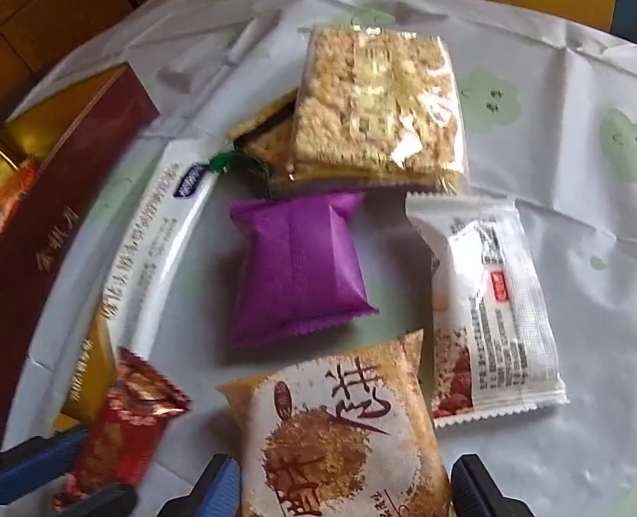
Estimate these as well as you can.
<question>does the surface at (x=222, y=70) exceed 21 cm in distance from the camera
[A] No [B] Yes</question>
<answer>B</answer>
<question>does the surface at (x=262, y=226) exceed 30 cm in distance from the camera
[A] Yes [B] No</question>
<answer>B</answer>
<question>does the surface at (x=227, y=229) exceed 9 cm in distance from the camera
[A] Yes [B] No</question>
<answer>A</answer>
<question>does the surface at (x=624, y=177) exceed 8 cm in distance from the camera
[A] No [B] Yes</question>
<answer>B</answer>
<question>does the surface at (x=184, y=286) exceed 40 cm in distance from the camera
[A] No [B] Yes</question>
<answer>A</answer>
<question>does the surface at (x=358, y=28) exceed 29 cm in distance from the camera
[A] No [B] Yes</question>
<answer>A</answer>
